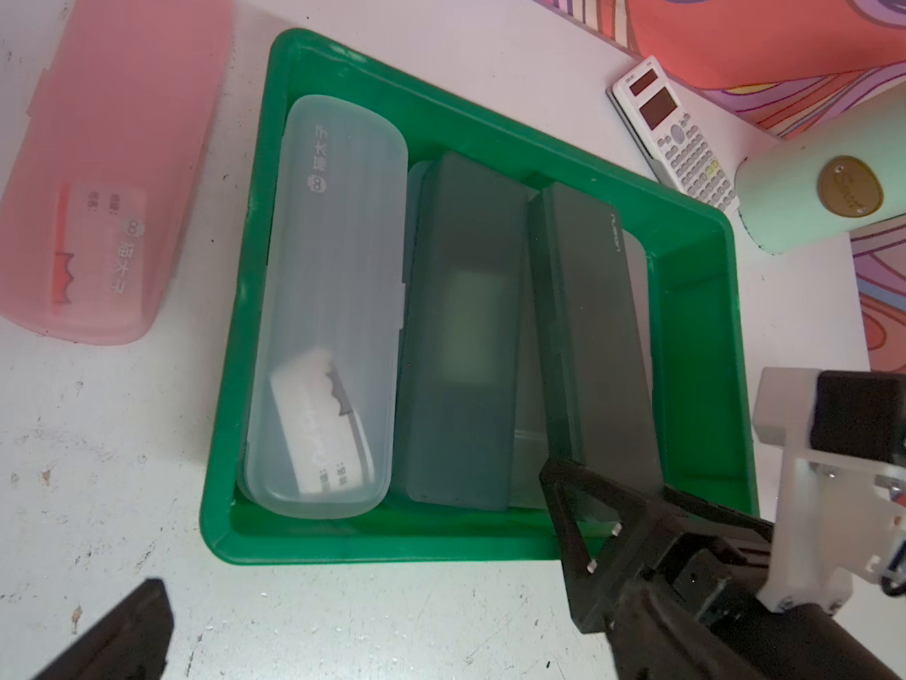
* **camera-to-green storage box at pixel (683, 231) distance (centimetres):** 38
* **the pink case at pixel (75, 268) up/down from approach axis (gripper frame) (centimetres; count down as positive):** -2
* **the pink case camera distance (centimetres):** 22
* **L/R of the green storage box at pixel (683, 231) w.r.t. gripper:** right
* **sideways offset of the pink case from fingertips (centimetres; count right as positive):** -15
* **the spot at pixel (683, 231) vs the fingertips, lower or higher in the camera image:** higher
